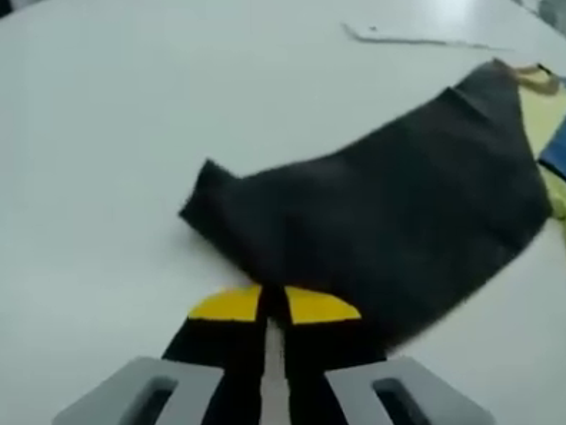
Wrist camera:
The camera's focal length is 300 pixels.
What's the depth of the white sheet at x=416, y=40 in this frame?
Around 28.9 centimetres
Could you figure out which of the surface at x=492, y=243 and the surface at x=55, y=319 is farther away?
The surface at x=492, y=243
what is distance between the white sheet at x=416, y=40 and the dark grey sleeve at x=402, y=203
Around 24.8 centimetres
